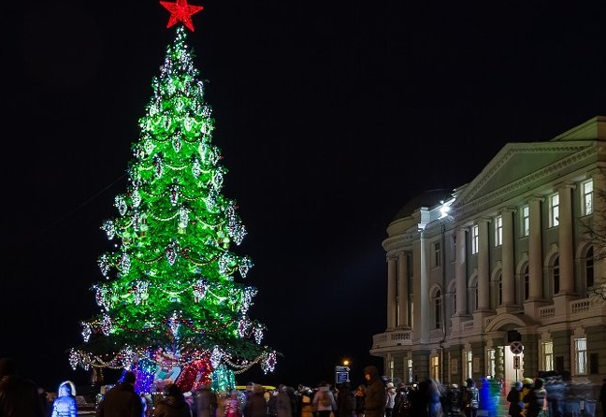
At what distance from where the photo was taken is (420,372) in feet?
217

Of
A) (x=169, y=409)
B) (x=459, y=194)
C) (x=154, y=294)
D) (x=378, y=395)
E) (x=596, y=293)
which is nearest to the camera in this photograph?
(x=169, y=409)

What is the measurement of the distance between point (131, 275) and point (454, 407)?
13594mm

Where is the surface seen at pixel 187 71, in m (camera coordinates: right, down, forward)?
(-4.30, -5.09, 35.22)

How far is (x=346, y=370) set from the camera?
35993 millimetres

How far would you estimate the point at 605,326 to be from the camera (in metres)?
46.5

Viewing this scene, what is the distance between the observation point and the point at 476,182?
60.8 metres

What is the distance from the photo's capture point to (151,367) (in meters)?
34.7

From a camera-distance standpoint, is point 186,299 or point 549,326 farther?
point 549,326

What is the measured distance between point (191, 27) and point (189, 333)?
11.2m

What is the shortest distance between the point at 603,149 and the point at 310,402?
2742 centimetres

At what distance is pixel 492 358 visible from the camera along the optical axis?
186 ft

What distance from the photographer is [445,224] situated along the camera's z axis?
64098 mm

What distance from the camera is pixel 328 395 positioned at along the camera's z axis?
25.7 m

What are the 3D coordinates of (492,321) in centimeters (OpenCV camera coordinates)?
(1095, 656, 5560)

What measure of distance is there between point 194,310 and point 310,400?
8034mm

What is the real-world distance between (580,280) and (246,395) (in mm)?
26438

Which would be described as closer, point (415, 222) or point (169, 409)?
point (169, 409)

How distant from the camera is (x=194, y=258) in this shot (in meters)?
33.9

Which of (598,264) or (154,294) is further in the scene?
(598,264)

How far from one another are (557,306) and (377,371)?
115 feet

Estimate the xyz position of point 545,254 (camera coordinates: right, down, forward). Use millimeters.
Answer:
(13383, 2586, 53370)

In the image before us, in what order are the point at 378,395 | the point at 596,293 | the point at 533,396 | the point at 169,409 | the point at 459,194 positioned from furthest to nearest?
1. the point at 459,194
2. the point at 596,293
3. the point at 533,396
4. the point at 378,395
5. the point at 169,409
